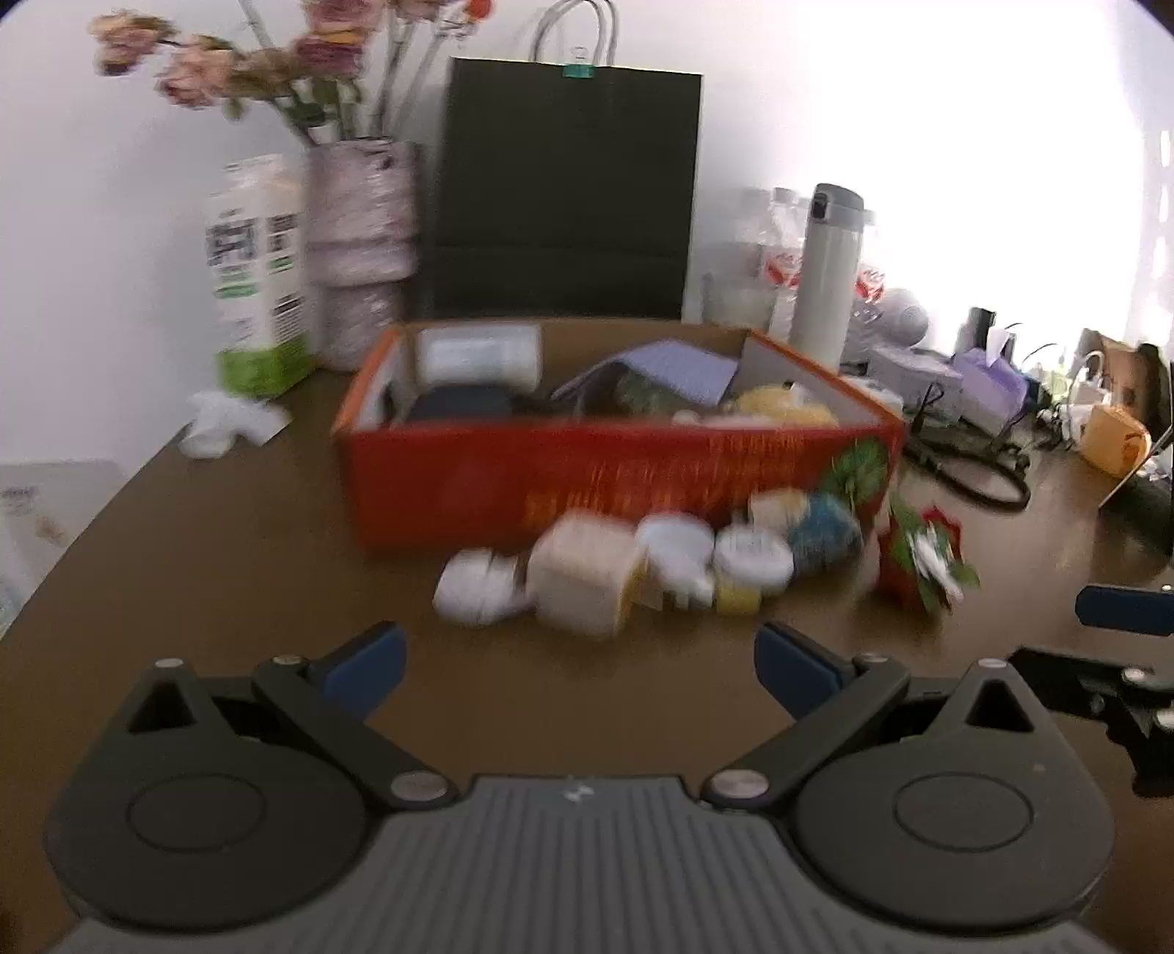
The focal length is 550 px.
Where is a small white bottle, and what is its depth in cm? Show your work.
Pixel: (478, 587)
Edge pixels: (434, 591), (522, 584)
Span in pixels = sqrt((522 - 434)^2 + (591 - 584)^2) = 88 px
Physical span: about 3.9 cm
Depth = focal length * physical span / span in pixels = 550 * 3.9 / 88 = 24.4 cm
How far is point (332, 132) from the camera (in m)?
0.41
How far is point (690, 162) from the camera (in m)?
0.46
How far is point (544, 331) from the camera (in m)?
0.45
